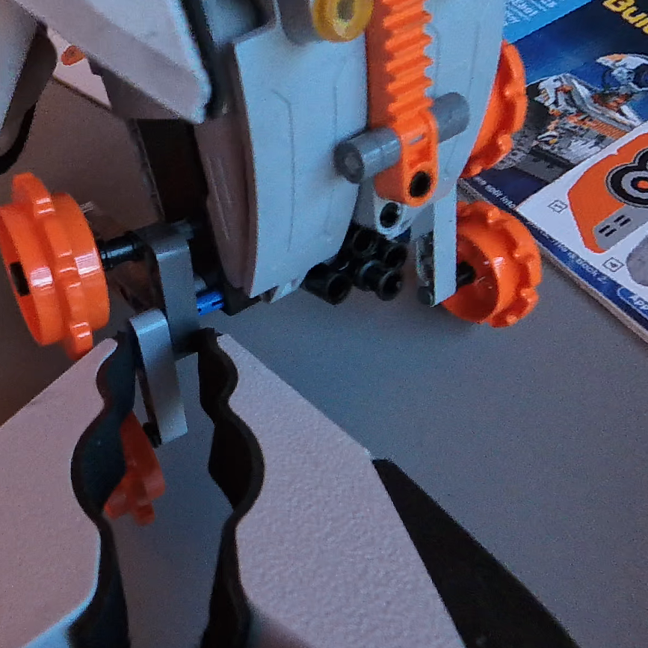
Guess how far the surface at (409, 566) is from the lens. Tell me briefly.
The surface at (409, 566) appears at a camera distance of 7.9 cm.
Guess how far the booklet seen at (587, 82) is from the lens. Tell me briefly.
The booklet seen at (587, 82) appears at a camera distance of 27.8 cm.
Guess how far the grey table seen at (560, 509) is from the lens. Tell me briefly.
The grey table seen at (560, 509) appears at a camera distance of 17.9 cm.
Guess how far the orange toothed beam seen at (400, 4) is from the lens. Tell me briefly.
The orange toothed beam seen at (400, 4) appears at a camera distance of 10.6 cm.
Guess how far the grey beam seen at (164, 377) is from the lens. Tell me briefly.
The grey beam seen at (164, 377) appears at a camera distance of 13.7 cm.
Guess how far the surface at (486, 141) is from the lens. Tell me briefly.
The surface at (486, 141) appears at a camera distance of 17.8 cm.
